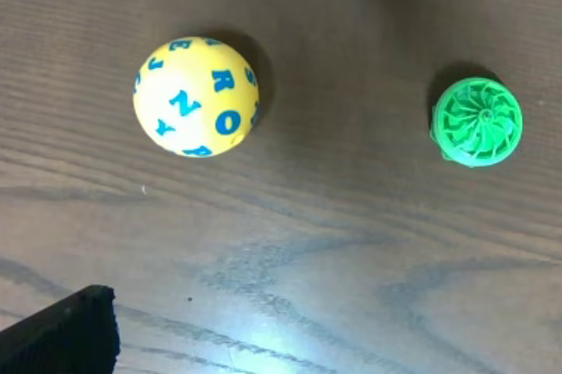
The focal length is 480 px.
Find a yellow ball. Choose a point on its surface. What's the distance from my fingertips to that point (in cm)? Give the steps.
Where the fingertips would meet: at (333, 313), depth: about 9.5 cm
Yellow ball: at (195, 81), depth: about 23.6 cm
Forward = object depth - fingertip depth = 23.6 - 9.5 = 14.1 cm
Right of the fingertips: about -6.9 cm
Down from the fingertips: about -6.4 cm
Straight-line distance = sqrt(forward^2 + right^2 + down^2) = sqrt(14.1^2 + (-6.9)^2 + (-6.4)^2) = 17.0 cm
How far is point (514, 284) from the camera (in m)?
0.29
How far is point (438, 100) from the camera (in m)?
0.30
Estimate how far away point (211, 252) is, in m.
0.29
